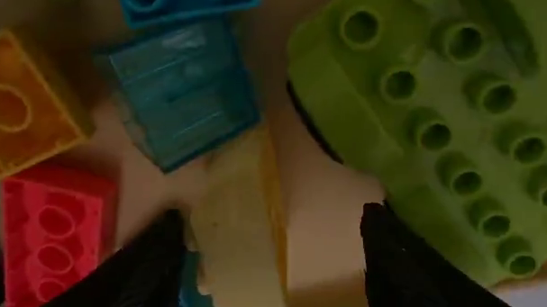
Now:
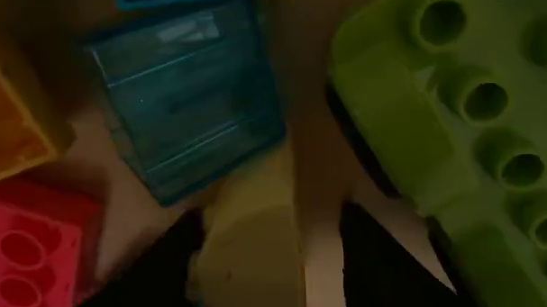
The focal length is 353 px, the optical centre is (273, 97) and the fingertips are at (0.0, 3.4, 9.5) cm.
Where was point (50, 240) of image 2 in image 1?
[77, 212]
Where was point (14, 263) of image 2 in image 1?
[50, 233]
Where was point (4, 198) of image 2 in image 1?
[41, 179]
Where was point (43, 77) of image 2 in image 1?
[69, 82]
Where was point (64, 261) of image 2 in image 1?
[89, 229]
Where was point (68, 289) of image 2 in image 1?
[94, 253]
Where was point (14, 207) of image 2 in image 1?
[49, 185]
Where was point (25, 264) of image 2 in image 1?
[59, 233]
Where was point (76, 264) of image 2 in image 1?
[99, 230]
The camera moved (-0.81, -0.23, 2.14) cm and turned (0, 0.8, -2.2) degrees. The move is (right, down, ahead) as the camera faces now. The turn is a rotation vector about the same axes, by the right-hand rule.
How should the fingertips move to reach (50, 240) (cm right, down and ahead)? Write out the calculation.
In image 1: (77, 212)
Lens distortion: small
Without the rotation = (77, 212) rotated by (0, -0.8, 2.2) degrees = (66, 205)
Disparity in y = 205 - 240 = -35 px
Pixels from centre = 205 - 97 = 108 px
Depth = (focal length * move down - pixels from centre * move ahead) / disparity = (353 * (-0.23) - 108 * 2.14) / (-35) = (-81.19 - 231.12) / (-35) = -312.31 / (-35) = 8.9 cm
Right of the camera = (x - centre x) * depth / focal length = (50 - 273) * 8.9 / 353 = -5.6 cm
Down from the camera = (y - centre y) * depth / focal length = (240 - 97) * 8.9 / 353 = 3.6 cm
Offset = (right, down, depth) - fingertips = (-5.6, 3.6, 8.9) - (0.0, 3.4, 9.5) = (-5.6, 0.2, -0.6) cm
Between the fingers? no
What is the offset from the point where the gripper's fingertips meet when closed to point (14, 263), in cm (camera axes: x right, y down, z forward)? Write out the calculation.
In image 1: (50, 233)
Lens distortion: small
Without the rotation = (50, 233) rotated by (0, -0.8, 2.2) degrees = (38, 225)
Disparity in y = 225 - 263 = -38 px
Pixels from centre = 225 - 97 = 128 px
Depth = (focal length * move down - pixels from centre * move ahead) / disparity = (353 * (-0.23) - 128 * 2.14) / (-38) = (-81.19 - 273.92) / (-38) = -355.11 / (-38) = 9.3 cm
Right of the camera = (x - centre x) * depth / focal length = (14 - 273) * 9.3 / 353 = -6.8 cm
Down from the camera = (y - centre y) * depth / focal length = (263 - 97) * 9.3 / 353 = 4.4 cm
Offset = (right, down, depth) - fingertips = (-6.8, 4.4, 9.3) - (0.0, 3.4, 9.5) = (-6.8, 1.0, -0.2) cm
Between the fingers? no
